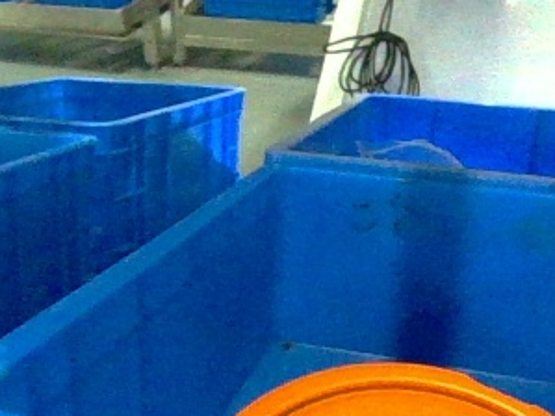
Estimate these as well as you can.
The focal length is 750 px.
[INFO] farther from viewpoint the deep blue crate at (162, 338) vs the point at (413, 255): The point at (413, 255)
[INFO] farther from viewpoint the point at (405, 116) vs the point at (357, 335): The point at (405, 116)
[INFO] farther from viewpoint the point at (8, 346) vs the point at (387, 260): The point at (387, 260)
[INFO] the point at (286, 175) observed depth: 0.627 meters
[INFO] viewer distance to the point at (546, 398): 0.583 meters
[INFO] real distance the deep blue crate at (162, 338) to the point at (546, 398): 0.341 meters
